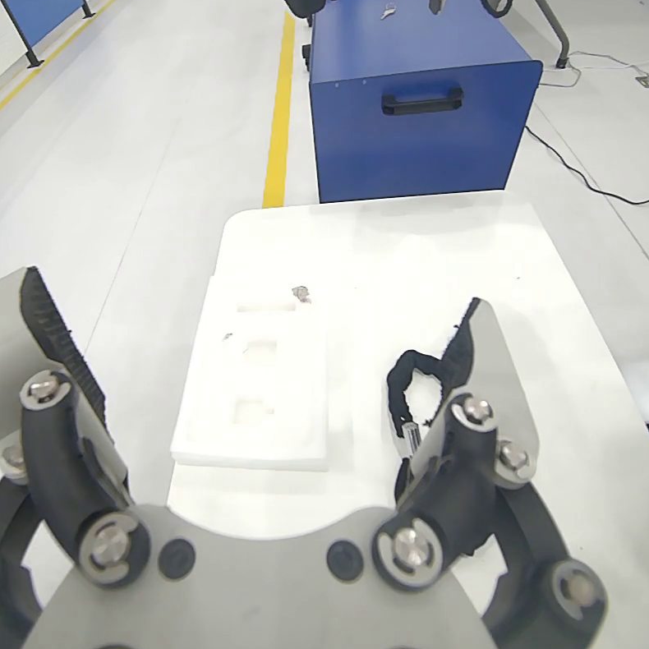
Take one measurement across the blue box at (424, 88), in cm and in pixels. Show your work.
True size ≈ 40.2 cm
Opposite edges: (311, 97), (539, 79)
Apparent size = √((539 − 311)² + (97 − 79)²) = 229 px
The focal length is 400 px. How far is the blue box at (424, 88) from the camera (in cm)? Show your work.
Depth = focal length × true size ÷ apparent size = 400 × 40.2 ÷ 229 = 70.2 cm
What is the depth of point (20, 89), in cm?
336.9
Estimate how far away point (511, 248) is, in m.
0.669
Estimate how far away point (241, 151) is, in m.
2.091
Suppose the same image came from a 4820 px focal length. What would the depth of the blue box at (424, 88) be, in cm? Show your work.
Depth = focal length × true size ÷ apparent size = 4820 × 40.2 ÷ 229 = 846.1 cm
